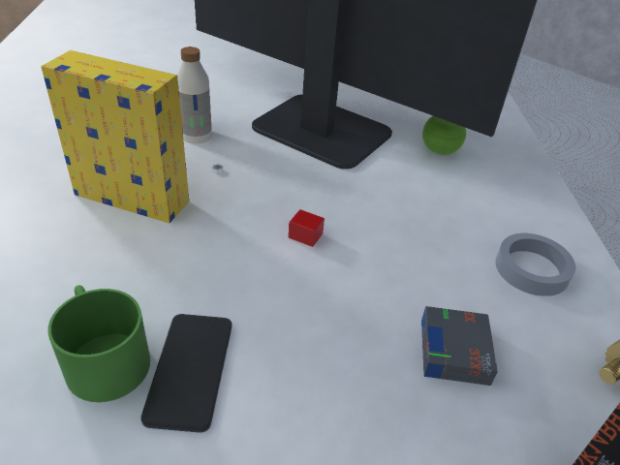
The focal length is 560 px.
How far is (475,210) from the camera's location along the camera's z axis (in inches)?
34.38

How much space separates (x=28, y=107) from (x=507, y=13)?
2.720 ft

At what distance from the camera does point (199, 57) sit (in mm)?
888

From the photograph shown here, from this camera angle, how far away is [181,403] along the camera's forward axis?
576 millimetres

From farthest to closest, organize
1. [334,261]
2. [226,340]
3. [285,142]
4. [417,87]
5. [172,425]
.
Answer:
1. [285,142]
2. [417,87]
3. [334,261]
4. [226,340]
5. [172,425]

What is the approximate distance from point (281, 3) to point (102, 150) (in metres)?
0.397

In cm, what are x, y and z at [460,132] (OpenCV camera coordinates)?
(25.6, -17.0, 94.8)

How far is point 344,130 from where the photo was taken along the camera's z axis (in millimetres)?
1015

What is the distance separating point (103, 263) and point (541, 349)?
1.842 feet

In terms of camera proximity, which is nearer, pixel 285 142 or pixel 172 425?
pixel 172 425

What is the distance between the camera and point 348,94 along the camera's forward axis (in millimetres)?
1145

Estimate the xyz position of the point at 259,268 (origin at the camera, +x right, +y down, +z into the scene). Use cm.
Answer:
(-6.8, 4.8, 74.4)

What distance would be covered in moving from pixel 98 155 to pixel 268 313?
326mm

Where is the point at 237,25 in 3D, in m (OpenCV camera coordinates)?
(-0.130, -0.373, 1.008)

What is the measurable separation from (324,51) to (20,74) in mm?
642

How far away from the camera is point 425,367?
0.625 meters

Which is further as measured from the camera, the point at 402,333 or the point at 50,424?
the point at 402,333

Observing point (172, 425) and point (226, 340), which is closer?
point (172, 425)

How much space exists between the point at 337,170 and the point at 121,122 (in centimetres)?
36.3

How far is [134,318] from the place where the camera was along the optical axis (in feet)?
2.001

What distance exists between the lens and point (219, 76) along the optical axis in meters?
1.170

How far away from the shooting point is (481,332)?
0.649m

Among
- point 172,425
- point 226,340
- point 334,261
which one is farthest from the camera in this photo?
point 334,261
